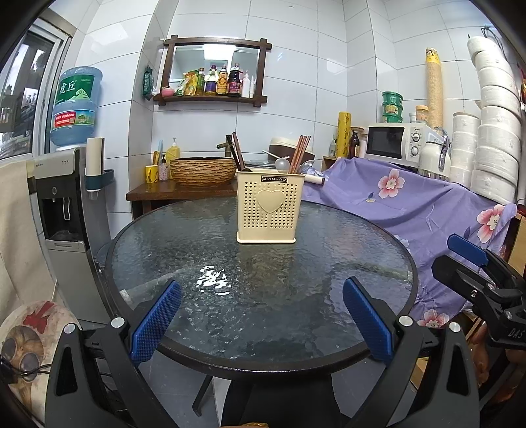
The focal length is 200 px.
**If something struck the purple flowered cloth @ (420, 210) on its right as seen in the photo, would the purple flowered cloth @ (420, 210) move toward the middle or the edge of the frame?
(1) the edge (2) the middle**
2

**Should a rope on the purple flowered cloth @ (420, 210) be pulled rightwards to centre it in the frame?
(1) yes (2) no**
2

